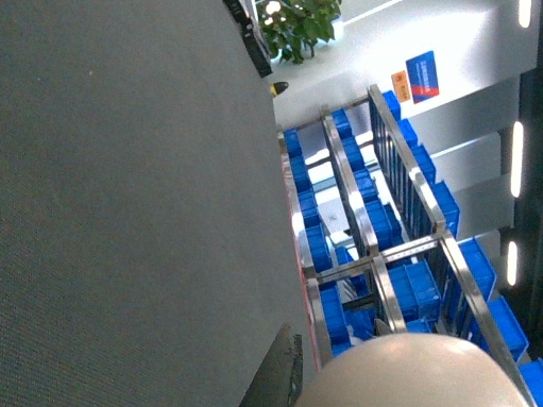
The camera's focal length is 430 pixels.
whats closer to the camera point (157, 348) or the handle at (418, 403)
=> the handle at (418, 403)
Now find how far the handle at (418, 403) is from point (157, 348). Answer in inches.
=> ~11.6 in
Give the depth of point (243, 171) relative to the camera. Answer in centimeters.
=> ~78.4 cm
